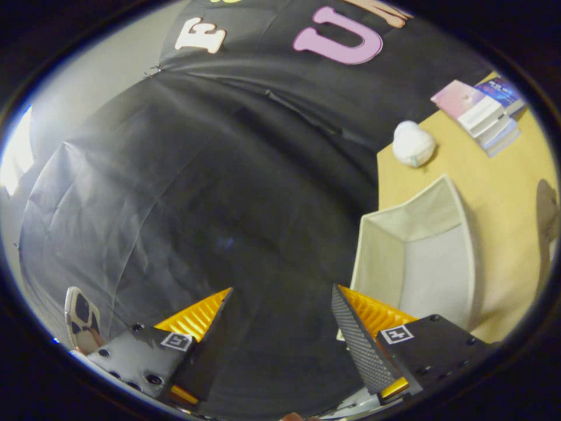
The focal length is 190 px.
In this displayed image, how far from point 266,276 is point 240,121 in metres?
0.638

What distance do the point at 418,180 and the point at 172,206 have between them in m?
0.716

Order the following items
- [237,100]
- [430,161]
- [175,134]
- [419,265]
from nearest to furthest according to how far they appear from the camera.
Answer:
[419,265]
[430,161]
[175,134]
[237,100]

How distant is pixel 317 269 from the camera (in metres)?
0.515

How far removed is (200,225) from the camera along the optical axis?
484 mm

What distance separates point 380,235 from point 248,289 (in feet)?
1.117

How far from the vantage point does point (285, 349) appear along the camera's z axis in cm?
38.3

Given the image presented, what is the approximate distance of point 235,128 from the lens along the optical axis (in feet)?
2.078

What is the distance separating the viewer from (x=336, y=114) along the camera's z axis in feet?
2.411

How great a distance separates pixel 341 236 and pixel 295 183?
0.252 m

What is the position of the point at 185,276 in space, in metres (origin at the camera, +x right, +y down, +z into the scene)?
(-0.240, 0.186, 0.413)

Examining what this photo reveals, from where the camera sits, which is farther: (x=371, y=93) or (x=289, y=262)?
(x=371, y=93)

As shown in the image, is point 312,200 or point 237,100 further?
point 237,100

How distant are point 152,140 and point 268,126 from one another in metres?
0.459

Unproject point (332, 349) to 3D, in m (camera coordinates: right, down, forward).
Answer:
(0.152, 0.474, 0.411)

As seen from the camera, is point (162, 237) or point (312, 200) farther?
point (312, 200)

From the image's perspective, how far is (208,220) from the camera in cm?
49.7

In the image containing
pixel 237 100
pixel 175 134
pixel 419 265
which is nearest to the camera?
pixel 419 265

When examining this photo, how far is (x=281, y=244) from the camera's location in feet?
1.700

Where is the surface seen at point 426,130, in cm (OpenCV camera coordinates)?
(51.8, -33.9, 47.6)

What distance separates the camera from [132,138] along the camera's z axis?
499 mm

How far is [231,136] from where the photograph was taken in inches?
24.32

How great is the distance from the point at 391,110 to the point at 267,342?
3.389 ft
